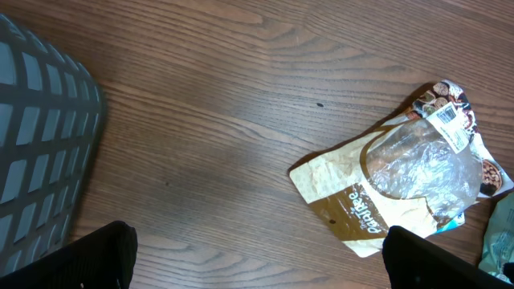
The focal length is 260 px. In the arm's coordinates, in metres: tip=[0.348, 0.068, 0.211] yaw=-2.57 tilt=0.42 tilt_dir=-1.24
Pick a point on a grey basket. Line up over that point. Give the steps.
Grey basket: pixel (52, 100)
Where the gripper would land: (238, 163)
Offset right in the image ~ -0.135 m
Offset up in the image ~ 0.060 m
Image right, in the arm's axes = (cos(yaw), sin(yaw)) = (cos(-2.57), sin(-2.57)) = (-0.841, -0.541)
Image up, in the arm's axes = (-sin(yaw), cos(yaw)) = (0.541, -0.841)
Move = offset right * image right + offset up * image up = -0.135 * (-0.841, -0.541) + 0.060 * (0.541, -0.841) = (0.146, 0.023) m
New position = tip + move = (0.348, 0.068) + (0.146, 0.023) = (0.494, 0.091) m
Length of the move = sqrt(0.146**2 + 0.023**2) = 0.148 m
Already lined up (within 0.02 m)? 0.148 >= 0.02, so no
